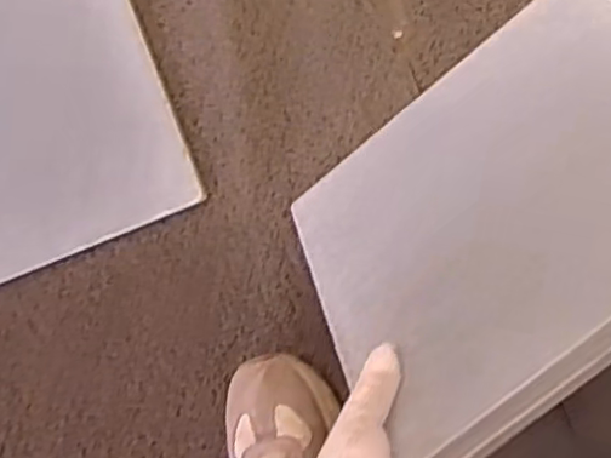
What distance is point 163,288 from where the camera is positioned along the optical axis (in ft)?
2.381

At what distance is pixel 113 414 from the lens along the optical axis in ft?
2.464

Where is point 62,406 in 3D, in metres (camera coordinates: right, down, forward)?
(-0.222, 0.165, 0.766)

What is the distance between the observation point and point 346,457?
0.408 metres

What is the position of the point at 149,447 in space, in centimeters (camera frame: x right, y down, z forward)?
(-13.9, 20.0, 74.2)

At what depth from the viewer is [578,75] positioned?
0.517 meters

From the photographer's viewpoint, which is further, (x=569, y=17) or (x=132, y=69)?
(x=132, y=69)

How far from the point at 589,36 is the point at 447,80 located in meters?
0.131

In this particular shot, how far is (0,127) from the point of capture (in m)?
0.761

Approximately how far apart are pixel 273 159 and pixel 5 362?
330 millimetres

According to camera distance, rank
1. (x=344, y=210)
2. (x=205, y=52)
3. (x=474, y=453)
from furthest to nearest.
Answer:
(x=205, y=52)
(x=344, y=210)
(x=474, y=453)

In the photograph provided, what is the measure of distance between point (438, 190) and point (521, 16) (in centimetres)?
17.0

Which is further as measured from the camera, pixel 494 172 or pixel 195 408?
pixel 195 408

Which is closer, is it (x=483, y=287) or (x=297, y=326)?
(x=483, y=287)

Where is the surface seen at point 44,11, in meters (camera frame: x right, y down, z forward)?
(-0.228, -0.194, 0.724)

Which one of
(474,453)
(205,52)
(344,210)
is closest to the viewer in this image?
(474,453)

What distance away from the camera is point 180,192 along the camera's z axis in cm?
70.4

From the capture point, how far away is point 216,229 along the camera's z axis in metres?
0.704

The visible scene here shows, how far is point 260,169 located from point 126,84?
140mm

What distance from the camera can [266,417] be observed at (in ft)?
2.116

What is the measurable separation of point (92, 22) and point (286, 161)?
209 millimetres

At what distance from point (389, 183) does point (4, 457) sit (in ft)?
1.521

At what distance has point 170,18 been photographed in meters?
0.696
